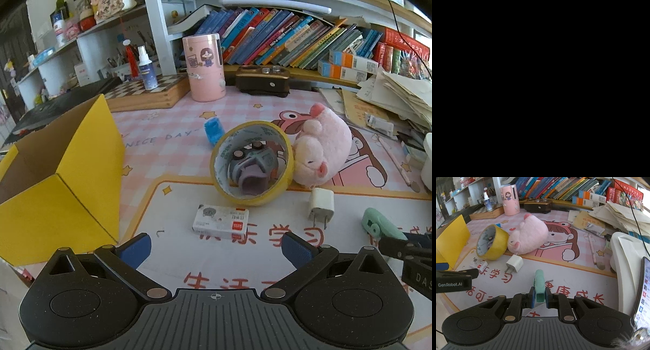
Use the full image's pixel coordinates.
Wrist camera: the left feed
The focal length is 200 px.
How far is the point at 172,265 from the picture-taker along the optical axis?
191mm

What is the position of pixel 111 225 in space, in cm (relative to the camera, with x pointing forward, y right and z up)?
(20.8, -12.3, -4.6)

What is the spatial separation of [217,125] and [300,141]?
130mm

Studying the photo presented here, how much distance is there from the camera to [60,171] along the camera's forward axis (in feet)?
0.428

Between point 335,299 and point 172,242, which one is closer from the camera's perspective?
point 335,299

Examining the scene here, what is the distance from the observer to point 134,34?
67.3cm

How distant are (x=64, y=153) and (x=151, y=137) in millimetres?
230

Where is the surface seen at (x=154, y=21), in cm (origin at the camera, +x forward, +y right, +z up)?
(39.9, -17.3, 45.6)

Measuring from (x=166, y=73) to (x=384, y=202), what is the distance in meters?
0.618

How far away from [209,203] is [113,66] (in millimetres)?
810

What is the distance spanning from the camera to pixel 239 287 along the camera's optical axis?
16.9cm

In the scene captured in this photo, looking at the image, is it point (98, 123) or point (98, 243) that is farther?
point (98, 123)

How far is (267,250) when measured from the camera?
0.191 m

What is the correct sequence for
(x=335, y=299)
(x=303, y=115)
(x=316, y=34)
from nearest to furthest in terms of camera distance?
(x=335, y=299) < (x=303, y=115) < (x=316, y=34)

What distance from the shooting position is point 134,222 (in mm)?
233

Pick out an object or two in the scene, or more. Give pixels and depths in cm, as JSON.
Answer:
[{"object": "yellow cardboard box", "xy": [57, 188], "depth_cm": 13.4}]

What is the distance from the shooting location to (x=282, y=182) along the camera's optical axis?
0.617ft

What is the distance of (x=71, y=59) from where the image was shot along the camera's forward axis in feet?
2.555
